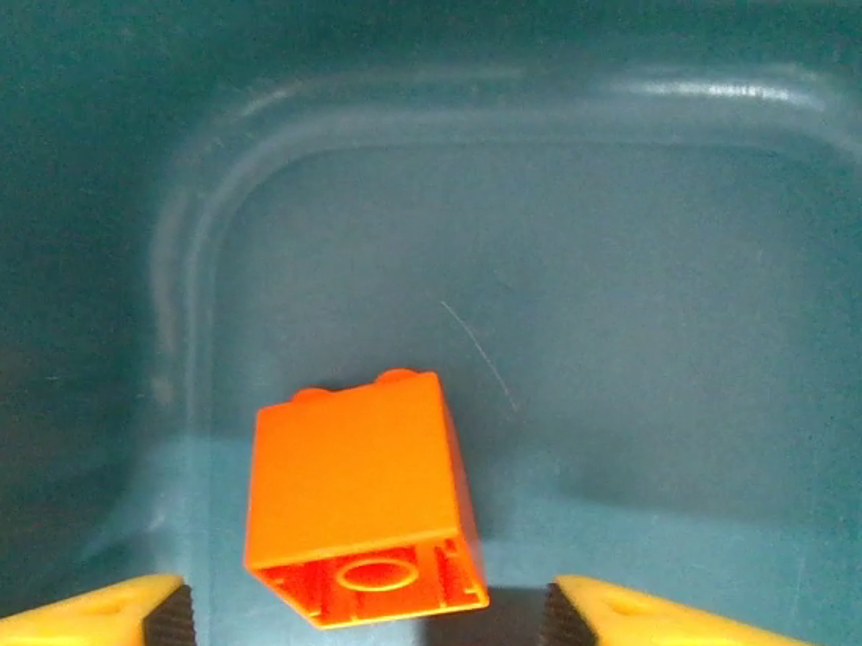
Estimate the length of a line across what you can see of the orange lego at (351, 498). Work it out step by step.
Real size ≈ 4.2 cm
Opposite edges: (333, 389), (373, 622)
Apparent size = √((373 - 333)² + (622 - 389)²) = 236 px
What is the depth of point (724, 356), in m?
0.104
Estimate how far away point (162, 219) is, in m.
0.116
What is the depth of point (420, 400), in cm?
9.7
